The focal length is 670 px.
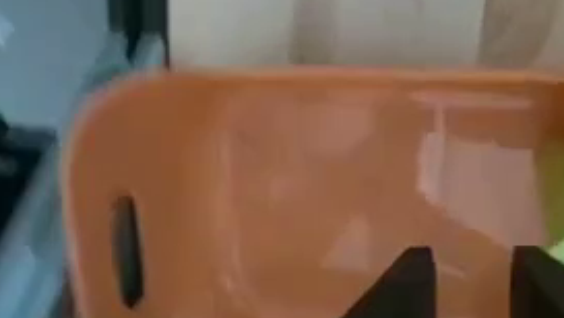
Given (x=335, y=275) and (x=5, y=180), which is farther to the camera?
(x=5, y=180)

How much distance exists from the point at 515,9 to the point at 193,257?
4.91 inches

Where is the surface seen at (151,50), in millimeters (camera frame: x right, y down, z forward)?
(-39, -34, 225)

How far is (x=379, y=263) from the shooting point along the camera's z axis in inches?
8.48

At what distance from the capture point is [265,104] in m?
0.214

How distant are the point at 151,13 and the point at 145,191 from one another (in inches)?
2.34

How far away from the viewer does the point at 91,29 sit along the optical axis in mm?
240

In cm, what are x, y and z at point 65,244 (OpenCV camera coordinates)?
(-5.7, 2.3, 19.7)

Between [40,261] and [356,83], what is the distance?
0.097 meters

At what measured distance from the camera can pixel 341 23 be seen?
0.203 meters

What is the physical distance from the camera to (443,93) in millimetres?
193

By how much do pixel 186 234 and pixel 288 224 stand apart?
0.031 meters

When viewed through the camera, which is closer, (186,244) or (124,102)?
(124,102)

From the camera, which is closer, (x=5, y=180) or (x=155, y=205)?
(x=155, y=205)

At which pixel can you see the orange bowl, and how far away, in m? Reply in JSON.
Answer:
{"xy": [178, 172], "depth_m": 0.213}

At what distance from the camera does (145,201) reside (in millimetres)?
202

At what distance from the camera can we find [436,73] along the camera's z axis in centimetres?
16.1

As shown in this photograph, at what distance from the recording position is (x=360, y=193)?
21.1 cm
